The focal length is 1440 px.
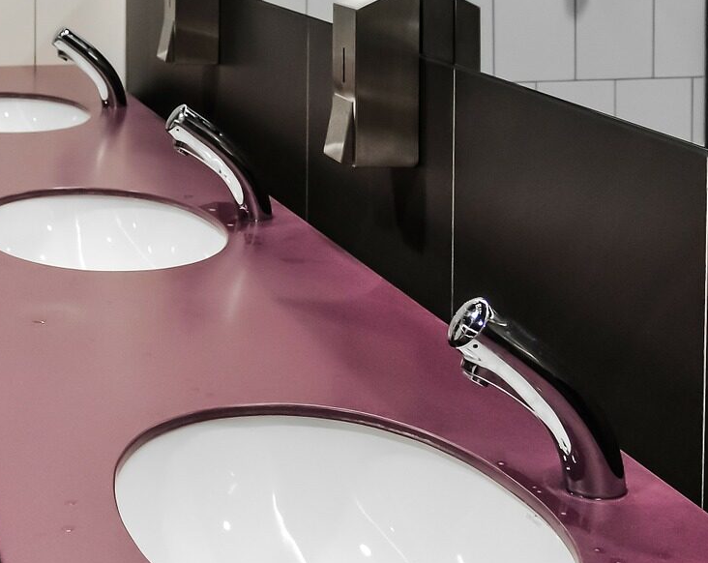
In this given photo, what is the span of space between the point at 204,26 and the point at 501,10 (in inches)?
50.7

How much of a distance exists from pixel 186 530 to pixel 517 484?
0.27 m

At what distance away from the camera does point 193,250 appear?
6.74ft

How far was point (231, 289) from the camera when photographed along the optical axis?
1.67 m

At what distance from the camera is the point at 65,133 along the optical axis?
260 cm

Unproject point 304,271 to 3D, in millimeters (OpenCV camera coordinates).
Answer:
(-62, -12, 1770)

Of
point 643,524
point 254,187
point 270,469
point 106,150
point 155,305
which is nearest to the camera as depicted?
point 643,524

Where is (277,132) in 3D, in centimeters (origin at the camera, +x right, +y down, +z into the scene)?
(-12, -24, 228)

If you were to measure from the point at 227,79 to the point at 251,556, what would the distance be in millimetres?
1483

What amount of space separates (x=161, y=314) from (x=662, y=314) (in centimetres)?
59

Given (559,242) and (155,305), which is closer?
(559,242)

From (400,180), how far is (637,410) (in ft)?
1.98

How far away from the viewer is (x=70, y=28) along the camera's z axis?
11.3 feet

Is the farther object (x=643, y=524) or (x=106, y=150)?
(x=106, y=150)

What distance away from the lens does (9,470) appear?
1.12m

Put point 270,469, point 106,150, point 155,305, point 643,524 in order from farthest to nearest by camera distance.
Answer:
1. point 106,150
2. point 155,305
3. point 270,469
4. point 643,524

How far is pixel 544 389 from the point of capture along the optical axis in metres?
1.07

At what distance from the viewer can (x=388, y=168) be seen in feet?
5.78

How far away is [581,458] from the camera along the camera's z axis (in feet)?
3.57

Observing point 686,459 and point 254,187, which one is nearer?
point 686,459

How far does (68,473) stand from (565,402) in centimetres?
38

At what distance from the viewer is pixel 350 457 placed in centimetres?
124

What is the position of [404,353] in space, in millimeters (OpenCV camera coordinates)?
(50, 72, 1447)
